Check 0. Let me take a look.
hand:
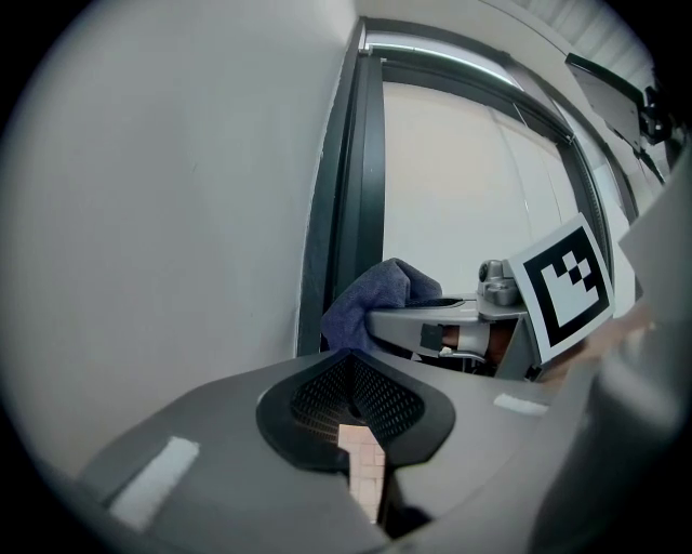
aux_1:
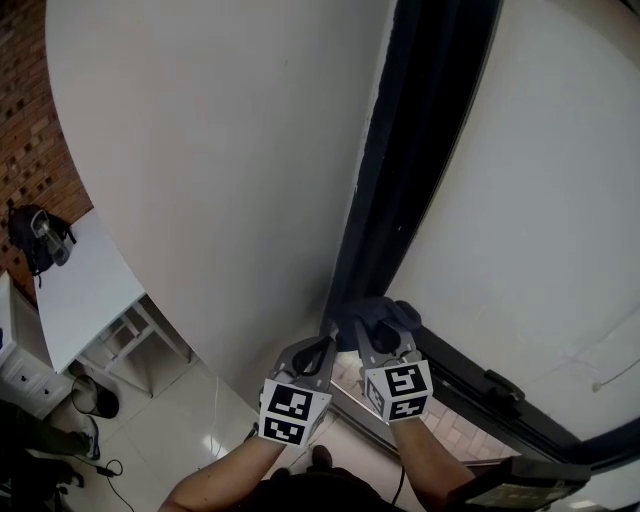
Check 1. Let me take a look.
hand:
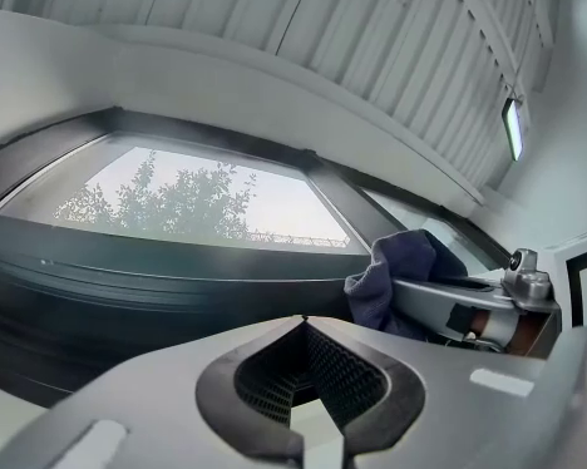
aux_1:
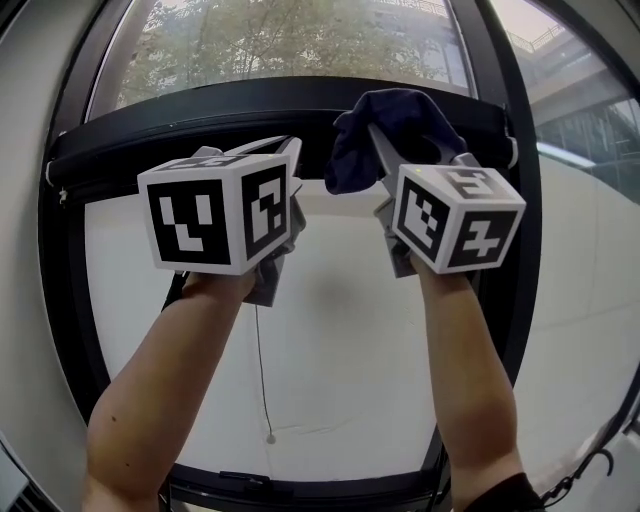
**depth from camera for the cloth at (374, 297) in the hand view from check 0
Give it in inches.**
5.9

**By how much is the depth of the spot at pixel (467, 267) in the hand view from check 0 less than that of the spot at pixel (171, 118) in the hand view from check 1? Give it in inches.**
14.8

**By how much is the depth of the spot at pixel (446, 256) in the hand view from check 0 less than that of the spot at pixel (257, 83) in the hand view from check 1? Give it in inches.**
15.4

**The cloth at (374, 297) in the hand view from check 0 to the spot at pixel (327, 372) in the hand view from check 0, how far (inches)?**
3.3

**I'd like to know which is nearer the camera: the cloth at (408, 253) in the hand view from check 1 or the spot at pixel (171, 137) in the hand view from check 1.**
cloth at (408, 253) in the hand view from check 1

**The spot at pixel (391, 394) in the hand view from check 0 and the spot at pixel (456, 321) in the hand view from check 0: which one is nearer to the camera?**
spot at pixel (391, 394) in the hand view from check 0

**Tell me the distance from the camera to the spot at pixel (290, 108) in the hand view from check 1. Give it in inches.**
30.7

